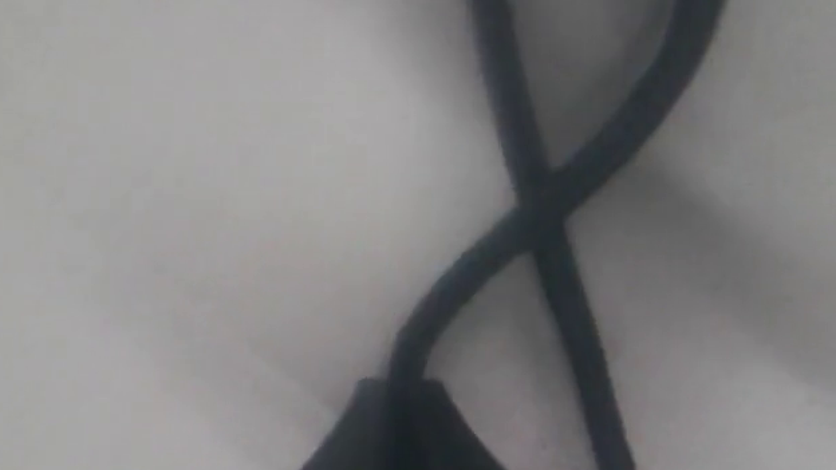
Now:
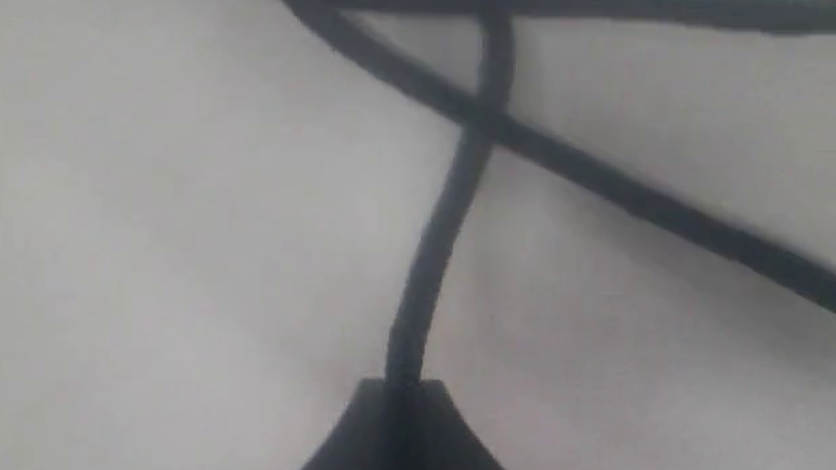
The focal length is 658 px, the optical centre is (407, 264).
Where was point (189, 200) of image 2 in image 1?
[334, 126]
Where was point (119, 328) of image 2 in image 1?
[220, 301]
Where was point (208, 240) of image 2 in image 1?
[361, 186]
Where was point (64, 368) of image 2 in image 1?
[138, 349]
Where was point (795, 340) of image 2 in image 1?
out of view
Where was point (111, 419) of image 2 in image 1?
[207, 418]
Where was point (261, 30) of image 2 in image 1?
out of view
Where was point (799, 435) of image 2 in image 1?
out of view
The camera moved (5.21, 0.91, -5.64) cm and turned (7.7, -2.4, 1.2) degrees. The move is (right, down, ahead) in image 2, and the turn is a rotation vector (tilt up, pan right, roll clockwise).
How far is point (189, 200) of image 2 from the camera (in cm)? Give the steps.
Match in image 1: (334, 126)
Lens distortion: small
Without the rotation = (334, 126) rotated by (-7.7, 2.4, -1.2) degrees = (361, 218)
Shift in x = 361 - 189 = 172 px
Pixels from centre = 361 - 407 = -46 px
Depth = (focal length * move right - pixels from centre * move ahead) / shift = (658 * 5.21 - (-46) * (-5.64)) / 172 = (3428.18 - 259.44) / 172 = 3168.74 / 172 = 18.4 cm
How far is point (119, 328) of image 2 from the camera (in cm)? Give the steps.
Match in image 1: (220, 301)
Lens distortion: small
Without the rotation = (220, 301) rotated by (-7.7, 2.4, -1.2) degrees = (248, 394)
Shift in x = 248 - 119 = 129 px
Pixels from centre = 248 - 407 = -159 px
Depth = (focal length * move right - pixels from centre * move ahead) / shift = (658 * 5.21 - (-159) * (-5.64)) / 129 = (3428.18 - 896.76) / 129 = 2531.42 / 129 = 19.6 cm
